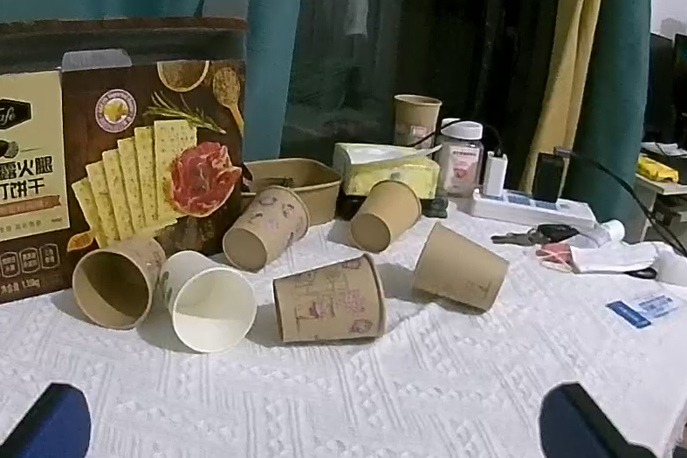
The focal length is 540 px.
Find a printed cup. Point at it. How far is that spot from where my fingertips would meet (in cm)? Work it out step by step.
Where the fingertips would meet: pixel (311, 371), depth ~ 13.1 cm
Printed cup: pixel (326, 304), depth ~ 42.6 cm
Ahead = object depth - fingertip depth = 42.6 - 13.1 = 29.5 cm
Right of the fingertips ~ 1.1 cm
Down from the fingertips ~ 2.4 cm
Straight-line distance = sqrt(ahead**2 + right**2 + down**2) = sqrt(29.5**2 + 1.1**2 + 2.4**2) = 29.6 cm
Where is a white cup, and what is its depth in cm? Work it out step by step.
Pixel: (209, 300)
Opposite edges: (160, 284), (251, 326)
Span in the image = sqrt((251 - 160)**2 + (326 - 284)**2) = 100 px
Actual span ~ 8.4 cm
Distance from the camera = focal length * actual span / span in the image = 540 * 8.4 / 100 = 45.4 cm
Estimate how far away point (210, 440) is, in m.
0.338
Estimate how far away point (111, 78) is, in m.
0.451
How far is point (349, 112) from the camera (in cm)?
154.1
